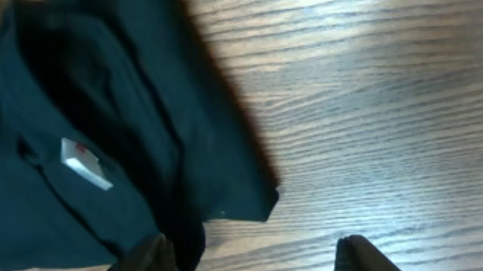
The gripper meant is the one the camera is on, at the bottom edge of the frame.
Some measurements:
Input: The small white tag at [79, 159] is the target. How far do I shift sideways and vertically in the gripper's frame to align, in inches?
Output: Shift 3.9 in left and 3.0 in down.
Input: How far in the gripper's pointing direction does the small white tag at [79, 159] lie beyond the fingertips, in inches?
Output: 6.0 in along the approach axis.
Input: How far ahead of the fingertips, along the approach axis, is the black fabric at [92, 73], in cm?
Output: 17.6 cm forward.
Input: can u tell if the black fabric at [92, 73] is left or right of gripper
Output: Confirmed: left.
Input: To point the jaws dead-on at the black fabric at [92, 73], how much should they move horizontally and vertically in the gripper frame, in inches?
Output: Go 3.6 in left and 1.3 in down.
